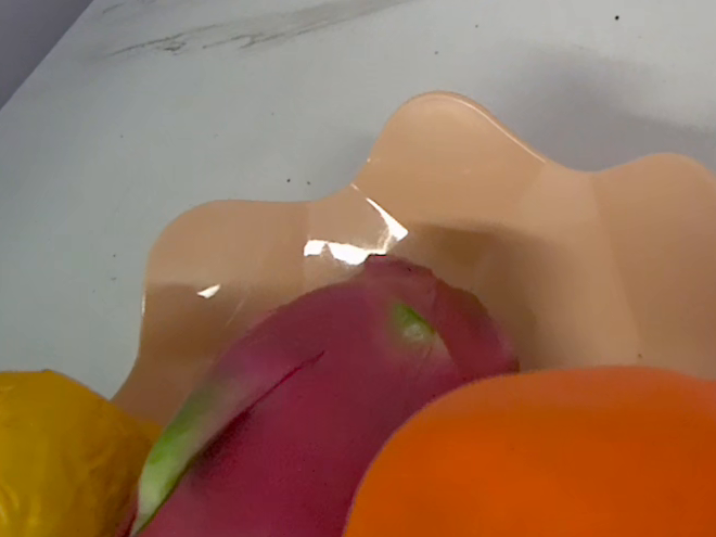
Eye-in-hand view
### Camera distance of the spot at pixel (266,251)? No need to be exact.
27 cm

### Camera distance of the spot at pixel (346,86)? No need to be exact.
38 cm

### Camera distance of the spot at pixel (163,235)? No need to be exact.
28 cm

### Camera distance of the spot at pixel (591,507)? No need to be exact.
7 cm

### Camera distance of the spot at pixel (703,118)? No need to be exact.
25 cm

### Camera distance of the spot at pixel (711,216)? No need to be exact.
17 cm

